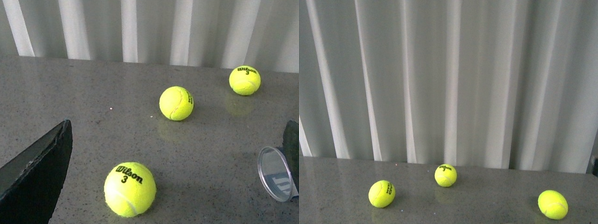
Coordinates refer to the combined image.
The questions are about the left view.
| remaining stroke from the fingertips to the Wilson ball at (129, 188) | 0.130 metres. |
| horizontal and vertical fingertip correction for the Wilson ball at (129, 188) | 0.037 metres to the left, 0.211 metres down. |
